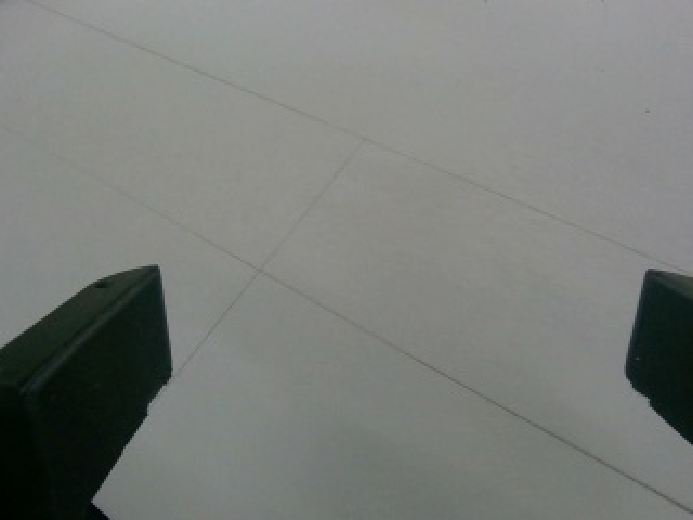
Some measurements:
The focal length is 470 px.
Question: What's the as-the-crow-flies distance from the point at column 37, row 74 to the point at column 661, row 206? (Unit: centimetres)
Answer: Roughly 36.7 centimetres in a straight line.

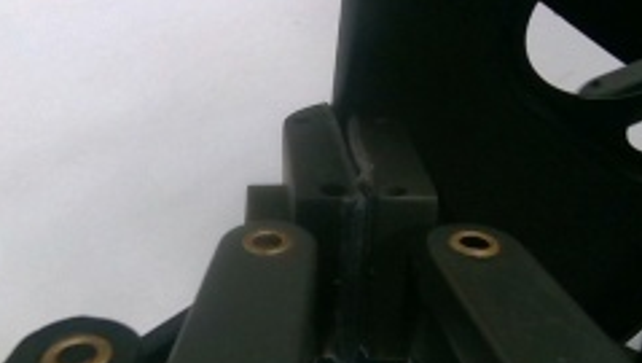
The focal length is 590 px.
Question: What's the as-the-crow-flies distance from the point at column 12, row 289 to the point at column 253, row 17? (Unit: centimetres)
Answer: Roughly 24.0 centimetres in a straight line.

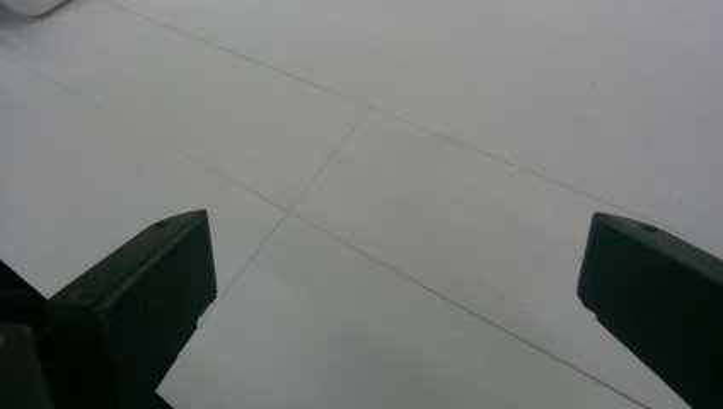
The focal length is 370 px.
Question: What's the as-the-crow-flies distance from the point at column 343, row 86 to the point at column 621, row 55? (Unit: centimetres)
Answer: Roughly 19.8 centimetres in a straight line.

